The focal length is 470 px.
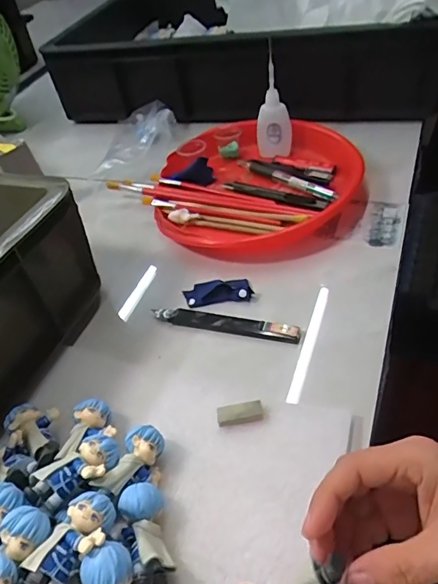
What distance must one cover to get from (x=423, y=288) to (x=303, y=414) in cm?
48.1

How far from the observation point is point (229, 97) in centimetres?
65.7

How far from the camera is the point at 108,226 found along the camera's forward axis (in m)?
0.59

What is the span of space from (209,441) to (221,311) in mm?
130

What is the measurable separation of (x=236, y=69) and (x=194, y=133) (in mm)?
129

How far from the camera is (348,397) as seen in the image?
36.0 centimetres

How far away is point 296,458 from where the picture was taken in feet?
1.08

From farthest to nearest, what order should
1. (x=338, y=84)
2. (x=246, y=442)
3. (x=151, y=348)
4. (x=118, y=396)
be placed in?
(x=338, y=84)
(x=151, y=348)
(x=118, y=396)
(x=246, y=442)

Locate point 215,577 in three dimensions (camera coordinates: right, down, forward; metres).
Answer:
(-0.002, 0.174, 0.283)

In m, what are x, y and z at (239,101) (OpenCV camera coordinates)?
(0.029, -0.265, 0.647)

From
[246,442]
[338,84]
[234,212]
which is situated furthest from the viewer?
[338,84]

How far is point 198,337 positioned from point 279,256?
12.2 centimetres

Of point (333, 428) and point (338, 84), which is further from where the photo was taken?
point (338, 84)

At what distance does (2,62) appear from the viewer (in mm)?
747

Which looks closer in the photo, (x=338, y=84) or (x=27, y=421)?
(x=27, y=421)

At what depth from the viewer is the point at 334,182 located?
0.55 meters

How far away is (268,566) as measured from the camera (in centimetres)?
28.3

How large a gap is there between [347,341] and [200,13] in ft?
2.68

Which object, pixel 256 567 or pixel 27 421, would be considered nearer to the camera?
pixel 256 567

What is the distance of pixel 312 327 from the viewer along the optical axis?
1.328 ft

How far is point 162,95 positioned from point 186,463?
0.58 metres

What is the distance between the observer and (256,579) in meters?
0.28

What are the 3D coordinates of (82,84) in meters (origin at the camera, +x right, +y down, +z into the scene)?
(-0.220, -0.334, 0.752)
